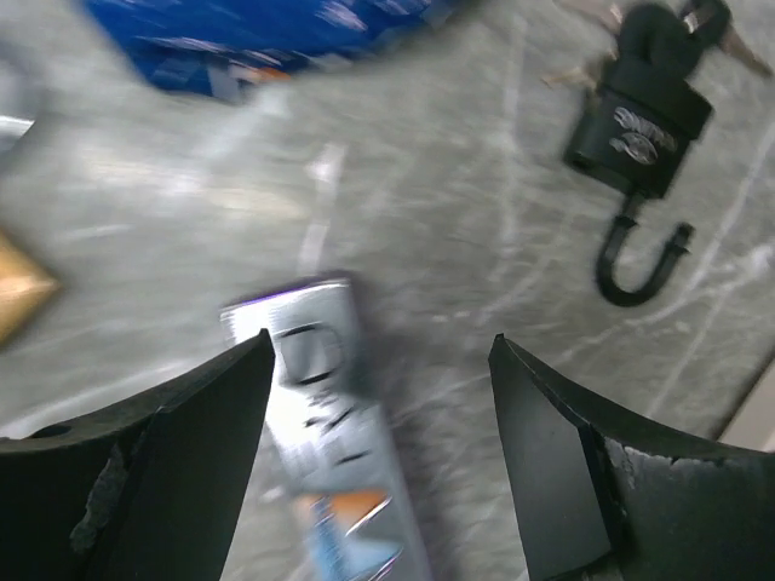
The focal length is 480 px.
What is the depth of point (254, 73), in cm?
20.9
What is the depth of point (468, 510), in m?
0.25
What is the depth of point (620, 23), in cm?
23.1
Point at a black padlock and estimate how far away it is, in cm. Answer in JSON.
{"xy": [644, 115], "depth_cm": 21.2}
